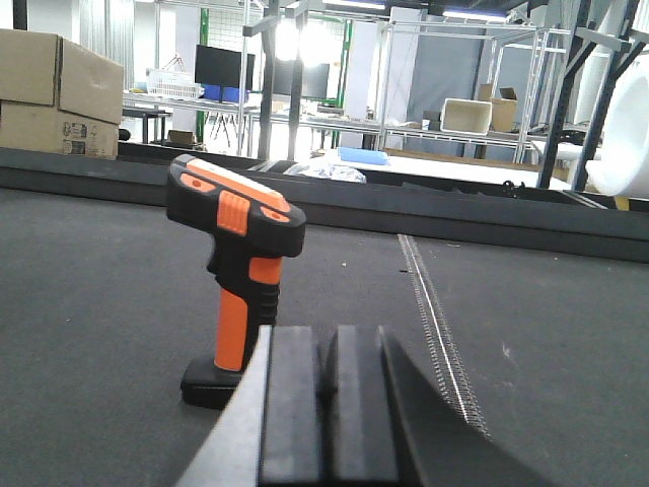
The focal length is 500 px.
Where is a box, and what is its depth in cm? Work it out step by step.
Location: (30, 127)
Edges: (56, 153), (60, 110)
Size in pixels = √((60 - 56)² + (153 - 110)²) = 43 px
Real size ≈ 8.0 cm
Depth = focal length · real size / size in pixels = 500 · 8.0 / 43 = 93.0 cm
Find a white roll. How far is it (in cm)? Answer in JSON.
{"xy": [621, 172], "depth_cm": 132.4}
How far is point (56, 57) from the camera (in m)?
0.919
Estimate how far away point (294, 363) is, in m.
0.098
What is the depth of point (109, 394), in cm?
38.1
